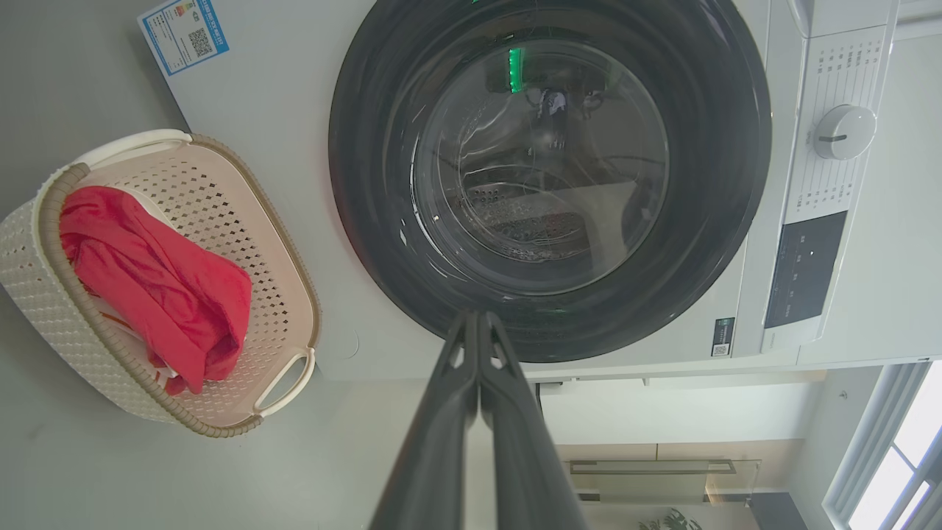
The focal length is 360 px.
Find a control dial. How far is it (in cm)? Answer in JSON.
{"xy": [845, 132], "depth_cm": 36.1}
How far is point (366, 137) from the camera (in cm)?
42.1
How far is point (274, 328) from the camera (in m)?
0.477
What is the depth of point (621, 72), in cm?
37.8
